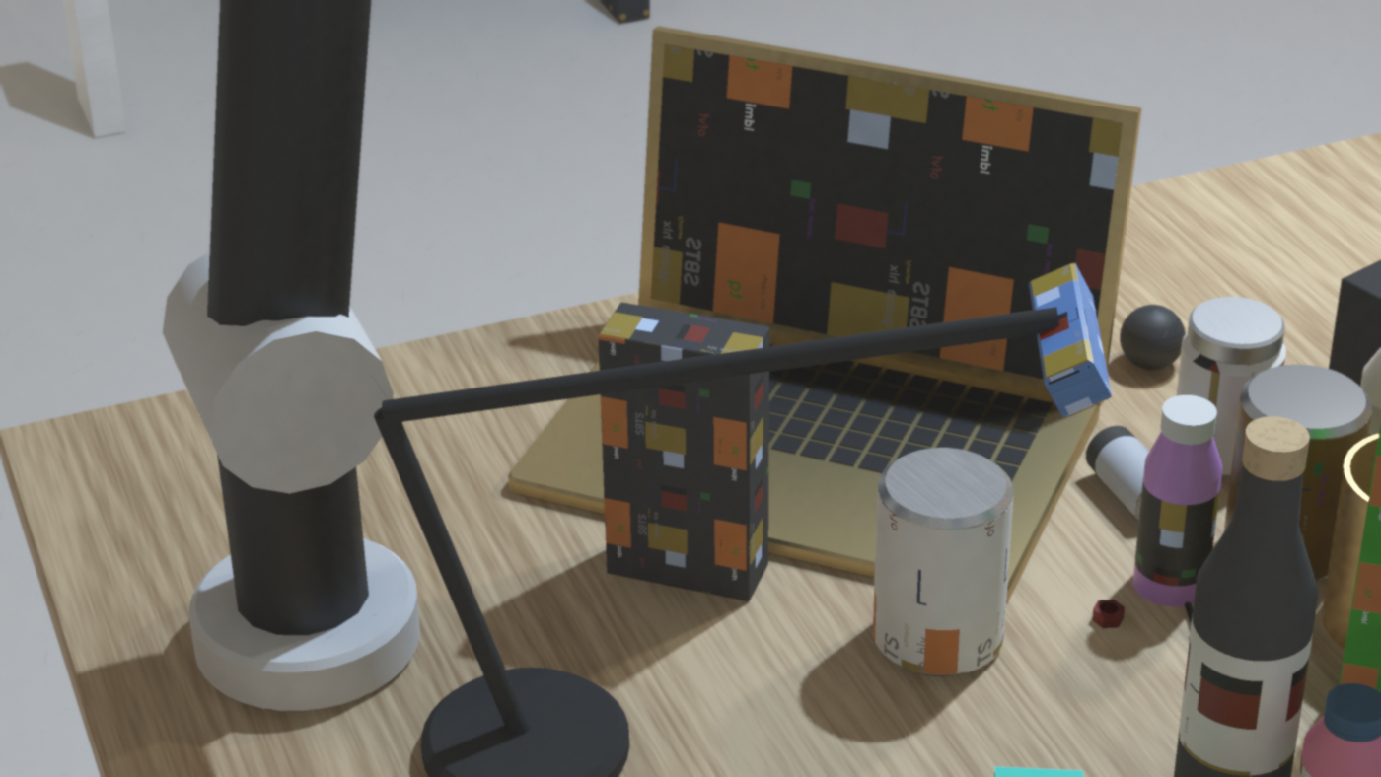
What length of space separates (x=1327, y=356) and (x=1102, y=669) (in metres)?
0.370

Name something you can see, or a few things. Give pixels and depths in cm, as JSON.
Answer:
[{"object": "nut", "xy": [1108, 613], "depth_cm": 153.0}, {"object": "ball", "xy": [1152, 336], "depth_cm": 172.7}]

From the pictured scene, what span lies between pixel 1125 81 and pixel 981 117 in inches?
90.26

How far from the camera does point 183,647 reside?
1.528 m

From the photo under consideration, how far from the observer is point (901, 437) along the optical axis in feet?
5.484

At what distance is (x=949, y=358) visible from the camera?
1.730m

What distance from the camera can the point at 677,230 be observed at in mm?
1771

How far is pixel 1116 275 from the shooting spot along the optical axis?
166.7 centimetres

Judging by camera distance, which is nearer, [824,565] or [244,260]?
[244,260]

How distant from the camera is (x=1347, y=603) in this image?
1498 mm

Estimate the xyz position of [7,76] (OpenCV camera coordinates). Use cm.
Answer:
(-100.5, -45.9, 394.7)

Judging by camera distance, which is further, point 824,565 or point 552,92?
point 552,92

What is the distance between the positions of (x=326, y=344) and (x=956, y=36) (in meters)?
2.762

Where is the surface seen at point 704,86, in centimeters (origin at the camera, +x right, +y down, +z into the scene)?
(0.9, -19.4, 172.5)

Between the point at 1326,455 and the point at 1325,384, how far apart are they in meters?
0.052

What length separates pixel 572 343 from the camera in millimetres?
1790

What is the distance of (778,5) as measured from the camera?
411.7cm
